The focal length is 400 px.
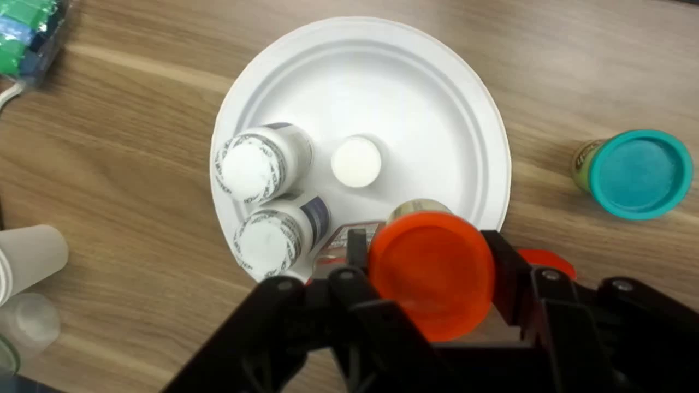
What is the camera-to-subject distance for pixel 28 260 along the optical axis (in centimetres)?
32.5

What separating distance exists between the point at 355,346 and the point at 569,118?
24.5 centimetres

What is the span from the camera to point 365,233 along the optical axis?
6.17 inches

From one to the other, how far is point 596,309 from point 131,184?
0.346 meters

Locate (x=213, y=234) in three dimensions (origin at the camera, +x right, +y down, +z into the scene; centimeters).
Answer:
(-11.6, 3.0, 33.6)

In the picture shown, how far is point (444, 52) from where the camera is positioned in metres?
0.264

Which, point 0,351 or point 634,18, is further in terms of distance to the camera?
point 0,351

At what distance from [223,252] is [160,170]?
8.7cm

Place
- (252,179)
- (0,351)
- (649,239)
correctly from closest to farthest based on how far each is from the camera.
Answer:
(252,179), (649,239), (0,351)

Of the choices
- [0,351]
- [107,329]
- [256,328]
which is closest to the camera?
[256,328]

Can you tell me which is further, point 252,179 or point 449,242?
point 252,179

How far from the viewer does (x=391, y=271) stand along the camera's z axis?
0.155m

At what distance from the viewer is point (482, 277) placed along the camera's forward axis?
150 mm

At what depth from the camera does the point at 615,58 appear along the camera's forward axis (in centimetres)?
26.3

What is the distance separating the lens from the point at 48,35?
12.20 inches

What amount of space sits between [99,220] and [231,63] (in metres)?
0.184

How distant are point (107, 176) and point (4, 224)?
0.124 m

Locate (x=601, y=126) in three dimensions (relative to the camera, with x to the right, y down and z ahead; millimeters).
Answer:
(169, -49, 271)

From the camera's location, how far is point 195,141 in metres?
0.324

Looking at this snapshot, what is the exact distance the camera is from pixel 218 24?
304 millimetres

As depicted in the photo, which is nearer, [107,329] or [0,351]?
[0,351]

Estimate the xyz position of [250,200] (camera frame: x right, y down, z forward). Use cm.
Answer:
(-5.9, 0.0, 23.5)

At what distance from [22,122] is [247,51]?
0.217 metres
